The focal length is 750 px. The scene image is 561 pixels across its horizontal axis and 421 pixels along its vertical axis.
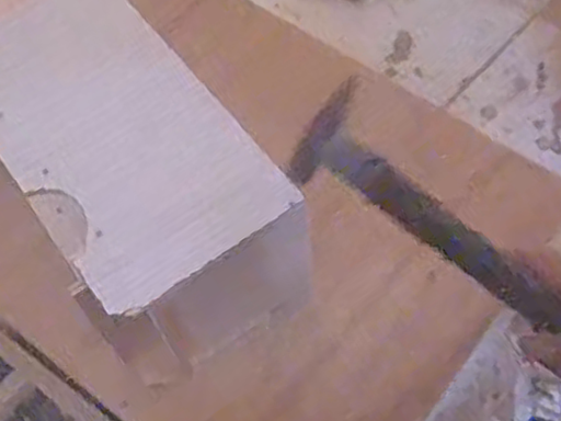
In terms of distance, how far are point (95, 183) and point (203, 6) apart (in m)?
0.301

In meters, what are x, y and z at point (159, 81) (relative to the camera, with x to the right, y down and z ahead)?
(-0.077, -0.082, 0.482)

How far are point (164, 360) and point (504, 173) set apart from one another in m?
0.294

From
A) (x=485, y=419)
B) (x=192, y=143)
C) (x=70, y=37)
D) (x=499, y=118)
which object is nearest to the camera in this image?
(x=192, y=143)

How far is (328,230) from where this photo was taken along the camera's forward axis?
54.0cm

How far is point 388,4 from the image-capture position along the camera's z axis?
33.93 inches

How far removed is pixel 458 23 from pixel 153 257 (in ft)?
1.791

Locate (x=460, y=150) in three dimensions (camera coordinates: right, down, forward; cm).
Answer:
(14.2, -4.7, 59.3)

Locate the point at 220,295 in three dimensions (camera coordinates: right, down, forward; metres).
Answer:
(-0.042, 0.060, 0.527)

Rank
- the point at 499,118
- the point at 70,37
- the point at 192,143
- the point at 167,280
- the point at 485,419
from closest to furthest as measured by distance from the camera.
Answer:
the point at 167,280, the point at 192,143, the point at 70,37, the point at 485,419, the point at 499,118

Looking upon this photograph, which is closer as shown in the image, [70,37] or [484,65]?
[70,37]

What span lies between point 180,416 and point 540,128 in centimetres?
47.7

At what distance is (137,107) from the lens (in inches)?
18.70

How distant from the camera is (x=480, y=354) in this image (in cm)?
63.9

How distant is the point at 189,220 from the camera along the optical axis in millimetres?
435

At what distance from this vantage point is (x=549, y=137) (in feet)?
2.477

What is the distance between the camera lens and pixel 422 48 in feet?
2.707

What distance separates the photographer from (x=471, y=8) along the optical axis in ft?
2.777

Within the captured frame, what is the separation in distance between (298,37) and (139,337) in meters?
0.310

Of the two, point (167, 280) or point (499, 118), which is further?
point (499, 118)

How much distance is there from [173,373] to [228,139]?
170 millimetres

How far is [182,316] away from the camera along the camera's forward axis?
0.520m

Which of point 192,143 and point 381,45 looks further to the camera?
point 381,45
